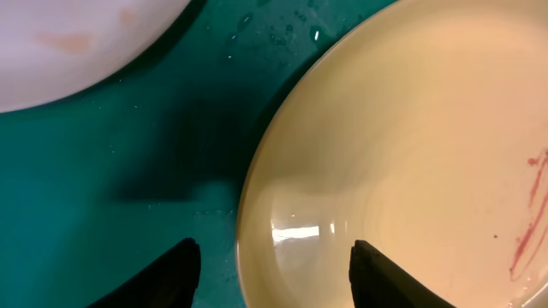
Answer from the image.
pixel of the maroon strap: Not found
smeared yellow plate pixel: (411, 154)
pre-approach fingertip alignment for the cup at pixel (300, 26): Not in the image
